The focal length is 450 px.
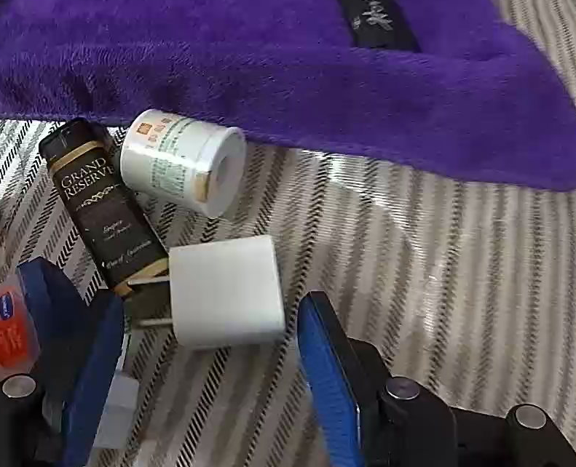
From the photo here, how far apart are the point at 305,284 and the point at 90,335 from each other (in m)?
0.068

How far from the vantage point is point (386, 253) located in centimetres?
14.2

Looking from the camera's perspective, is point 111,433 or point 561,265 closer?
point 111,433

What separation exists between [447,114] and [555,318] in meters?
0.077

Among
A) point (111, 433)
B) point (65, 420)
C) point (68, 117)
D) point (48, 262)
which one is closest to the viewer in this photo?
point (65, 420)

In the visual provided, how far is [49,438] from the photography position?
0.213 feet

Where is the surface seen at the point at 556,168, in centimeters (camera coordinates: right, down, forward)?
(9.9, -2.0, 14.1)

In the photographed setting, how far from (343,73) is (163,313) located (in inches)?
3.47

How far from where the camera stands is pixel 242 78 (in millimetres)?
131

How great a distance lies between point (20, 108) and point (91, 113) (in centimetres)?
3.6

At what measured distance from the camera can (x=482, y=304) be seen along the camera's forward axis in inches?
5.26

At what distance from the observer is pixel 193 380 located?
4.98 inches

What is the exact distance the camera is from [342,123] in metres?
0.140

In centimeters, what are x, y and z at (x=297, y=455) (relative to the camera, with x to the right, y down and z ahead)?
(0.5, 6.4, 11.8)

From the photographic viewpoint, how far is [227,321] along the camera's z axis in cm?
11.0

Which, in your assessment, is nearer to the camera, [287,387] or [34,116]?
[287,387]

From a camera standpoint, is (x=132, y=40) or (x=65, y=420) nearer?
(x=65, y=420)

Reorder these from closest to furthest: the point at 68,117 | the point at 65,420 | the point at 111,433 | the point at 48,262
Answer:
the point at 65,420 → the point at 111,433 → the point at 48,262 → the point at 68,117

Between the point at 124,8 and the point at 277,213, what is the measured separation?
0.131 m

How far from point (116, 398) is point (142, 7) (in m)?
0.172

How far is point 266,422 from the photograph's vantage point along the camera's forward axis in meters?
0.122

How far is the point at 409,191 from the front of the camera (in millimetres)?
148

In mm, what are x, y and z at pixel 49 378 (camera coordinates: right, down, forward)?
(-45, 30, 75)
